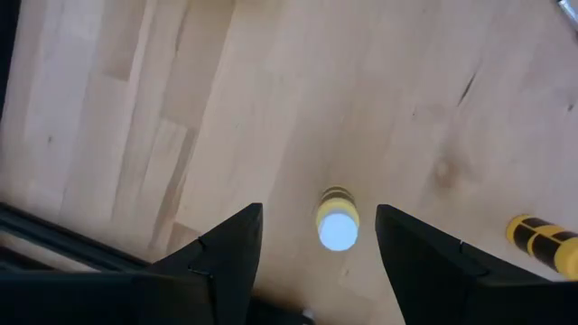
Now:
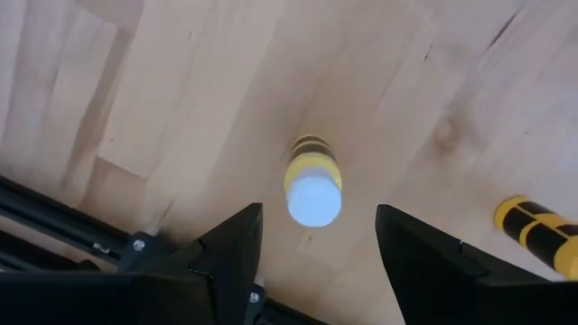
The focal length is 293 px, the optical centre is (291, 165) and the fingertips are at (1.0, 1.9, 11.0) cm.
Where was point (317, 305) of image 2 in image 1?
out of view
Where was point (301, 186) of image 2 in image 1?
[327, 221]
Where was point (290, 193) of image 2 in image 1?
[320, 228]
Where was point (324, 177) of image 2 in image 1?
[345, 214]
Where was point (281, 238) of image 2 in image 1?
[322, 274]
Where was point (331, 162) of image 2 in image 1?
[350, 204]
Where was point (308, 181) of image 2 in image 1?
[332, 216]
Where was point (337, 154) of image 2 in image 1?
[358, 199]
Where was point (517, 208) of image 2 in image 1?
[522, 225]
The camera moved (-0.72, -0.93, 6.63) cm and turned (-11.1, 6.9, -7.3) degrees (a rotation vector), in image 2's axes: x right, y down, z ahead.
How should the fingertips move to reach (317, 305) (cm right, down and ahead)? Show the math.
Match in image 1: out of view, so can't triangulate
Depth ~ 28.1 cm
Right of the camera = (x - centre x) * depth / focal length = (317 - 291) * 28.1 / 293 = 2.5 cm
Down from the camera = (y - centre y) * depth / focal length = (305 - 165) * 28.1 / 293 = 13.4 cm
Offset = (right, down, depth) - fingertips = (2.5, 13.4, 28.1) - (1.0, 1.9, 11.0) = (1.5, 11.5, 17.1) cm
Would the fingertips close on that exact spot? no
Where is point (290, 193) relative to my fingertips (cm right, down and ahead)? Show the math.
Match in image 1: (320, 228)
Lens distortion: small
Without the rotation = (320, 228) rotated by (11.1, -6.9, 7.3) degrees = (280, 171)
Shift in y = 171 - 193 = -22 px
Pixels from centre = 171 - 165 = 6 px
Depth = (focal length * move down - pixels from centre * move ahead) / shift = (293 * (-0.93) - 6 * 6.63) / (-22) = (-272.49 - 39.78) / (-22) = -312.27 / (-22) = 14.2 cm
Right of the camera = (x - centre x) * depth / focal length = (290 - 291) * 14.2 / 293 = 0.0 cm
Down from the camera = (y - centre y) * depth / focal length = (193 - 165) * 14.2 / 293 = 1.4 cm
Offset = (right, down, depth) - fingertips = (0.0, 1.4, 14.2) - (1.0, 1.9, 11.0) = (-1.0, -0.5, 3.2) cm
Would the fingertips close on that exact spot? no
